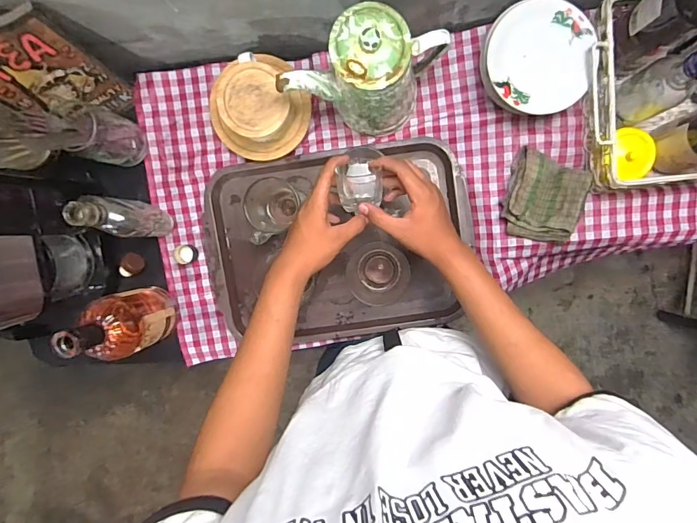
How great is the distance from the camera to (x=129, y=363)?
1563mm

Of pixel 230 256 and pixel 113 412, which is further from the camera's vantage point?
pixel 113 412

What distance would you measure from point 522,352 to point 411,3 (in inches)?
19.60

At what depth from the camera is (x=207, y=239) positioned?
73.6 centimetres

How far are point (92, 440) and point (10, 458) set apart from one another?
0.319 m

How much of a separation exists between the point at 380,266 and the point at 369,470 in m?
0.457

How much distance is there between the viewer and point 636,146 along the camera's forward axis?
595 millimetres

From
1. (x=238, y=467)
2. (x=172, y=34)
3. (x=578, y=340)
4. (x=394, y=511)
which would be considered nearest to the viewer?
(x=394, y=511)

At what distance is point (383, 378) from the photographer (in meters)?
0.407

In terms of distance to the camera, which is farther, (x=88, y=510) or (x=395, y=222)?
(x=88, y=510)

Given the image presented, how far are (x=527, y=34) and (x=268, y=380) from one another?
56.5 cm

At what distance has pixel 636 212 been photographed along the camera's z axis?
64.9cm

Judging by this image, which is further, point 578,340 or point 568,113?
point 578,340

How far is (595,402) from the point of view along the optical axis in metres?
0.376

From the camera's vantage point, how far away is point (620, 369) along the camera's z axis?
1.461 metres

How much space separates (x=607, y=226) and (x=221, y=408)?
24.31 inches

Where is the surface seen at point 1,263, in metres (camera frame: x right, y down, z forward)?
(-0.415, 0.004, 0.543)

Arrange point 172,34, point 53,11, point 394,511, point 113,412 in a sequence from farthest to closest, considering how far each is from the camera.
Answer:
point 113,412 → point 172,34 → point 53,11 → point 394,511

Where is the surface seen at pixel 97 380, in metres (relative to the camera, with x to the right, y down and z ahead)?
(-0.888, 0.426, 1.569)

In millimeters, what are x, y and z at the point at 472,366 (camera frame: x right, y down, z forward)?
(162, 136, 535)

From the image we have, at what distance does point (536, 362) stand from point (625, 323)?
4.221 ft

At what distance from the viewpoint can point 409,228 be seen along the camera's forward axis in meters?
0.509

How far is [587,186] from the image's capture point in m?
0.619
